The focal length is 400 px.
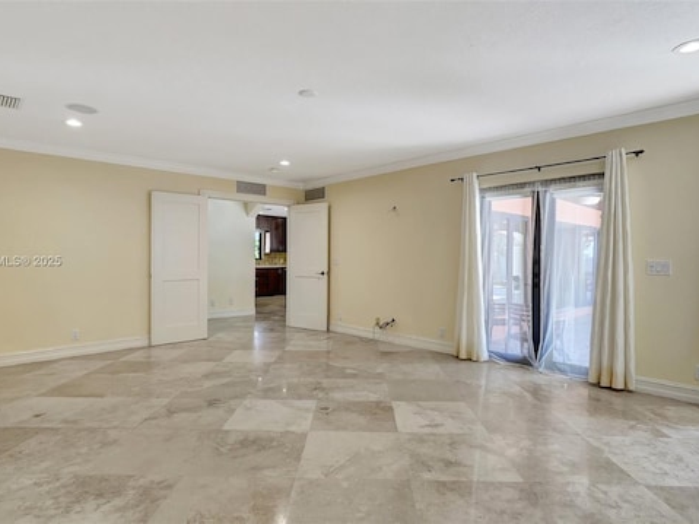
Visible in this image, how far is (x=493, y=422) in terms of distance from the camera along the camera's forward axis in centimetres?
300

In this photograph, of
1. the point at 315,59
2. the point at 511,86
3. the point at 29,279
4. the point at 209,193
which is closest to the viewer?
the point at 315,59

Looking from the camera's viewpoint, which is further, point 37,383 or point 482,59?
point 37,383

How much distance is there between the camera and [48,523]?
1803mm

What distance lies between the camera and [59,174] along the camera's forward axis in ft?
15.4

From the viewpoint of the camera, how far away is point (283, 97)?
126 inches

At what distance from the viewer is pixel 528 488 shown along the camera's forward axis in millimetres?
2161

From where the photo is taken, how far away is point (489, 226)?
4.79 m

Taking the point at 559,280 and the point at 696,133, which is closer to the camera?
the point at 696,133

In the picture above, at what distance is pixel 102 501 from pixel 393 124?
365 cm

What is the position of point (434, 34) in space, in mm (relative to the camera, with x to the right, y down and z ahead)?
(494, -1331, 2327)

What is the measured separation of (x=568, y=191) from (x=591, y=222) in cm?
40

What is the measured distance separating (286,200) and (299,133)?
275cm

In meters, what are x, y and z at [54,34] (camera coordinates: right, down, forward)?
(-1.72, -1.33, 2.28)

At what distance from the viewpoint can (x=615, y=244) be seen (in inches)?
147

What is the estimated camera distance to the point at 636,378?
12.3 feet

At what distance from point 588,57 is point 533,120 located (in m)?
1.25

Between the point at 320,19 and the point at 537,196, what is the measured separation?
3.20 meters

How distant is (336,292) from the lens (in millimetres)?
6505

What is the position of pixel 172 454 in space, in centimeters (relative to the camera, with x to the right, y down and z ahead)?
(-110, 120, 245)

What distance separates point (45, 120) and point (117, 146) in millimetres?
945

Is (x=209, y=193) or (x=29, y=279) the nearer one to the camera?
(x=29, y=279)

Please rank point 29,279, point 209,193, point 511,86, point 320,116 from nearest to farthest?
1. point 511,86
2. point 320,116
3. point 29,279
4. point 209,193
